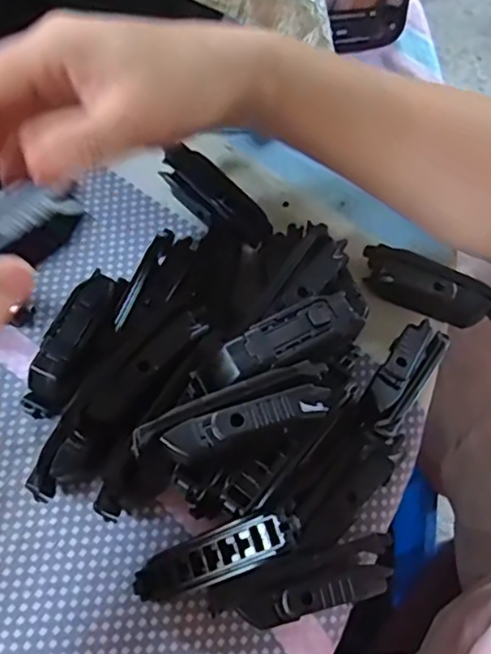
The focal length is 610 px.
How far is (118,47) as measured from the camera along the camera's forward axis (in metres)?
0.244

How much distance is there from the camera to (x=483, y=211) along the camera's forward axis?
31.3cm

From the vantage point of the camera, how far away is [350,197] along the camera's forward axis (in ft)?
1.159

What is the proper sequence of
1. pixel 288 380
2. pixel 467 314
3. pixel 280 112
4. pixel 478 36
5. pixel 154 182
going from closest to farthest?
pixel 288 380
pixel 280 112
pixel 467 314
pixel 154 182
pixel 478 36

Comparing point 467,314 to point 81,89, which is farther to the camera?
point 467,314

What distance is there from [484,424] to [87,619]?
0.974 ft

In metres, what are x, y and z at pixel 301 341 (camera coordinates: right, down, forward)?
(0.024, 0.006, 0.251)

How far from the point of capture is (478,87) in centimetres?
151.6

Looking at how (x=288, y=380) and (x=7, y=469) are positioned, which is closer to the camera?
(x=288, y=380)

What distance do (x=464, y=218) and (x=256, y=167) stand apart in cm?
12.5

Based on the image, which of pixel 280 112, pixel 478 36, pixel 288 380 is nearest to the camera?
pixel 288 380

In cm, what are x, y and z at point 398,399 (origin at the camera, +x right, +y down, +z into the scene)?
(6.9, 3.2, 26.9)

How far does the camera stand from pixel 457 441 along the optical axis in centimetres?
46.0

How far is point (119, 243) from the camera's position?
347 mm

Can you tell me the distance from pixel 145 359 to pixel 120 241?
0.104 m

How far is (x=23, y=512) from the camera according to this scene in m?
0.289

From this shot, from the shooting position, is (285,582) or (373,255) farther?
(373,255)

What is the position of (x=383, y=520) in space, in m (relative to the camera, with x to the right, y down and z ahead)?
(0.065, 0.091, 0.282)

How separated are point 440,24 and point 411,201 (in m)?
1.515

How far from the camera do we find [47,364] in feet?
0.969

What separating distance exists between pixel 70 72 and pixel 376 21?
242mm

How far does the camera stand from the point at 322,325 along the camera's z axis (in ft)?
0.831

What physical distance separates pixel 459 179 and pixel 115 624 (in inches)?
10.40
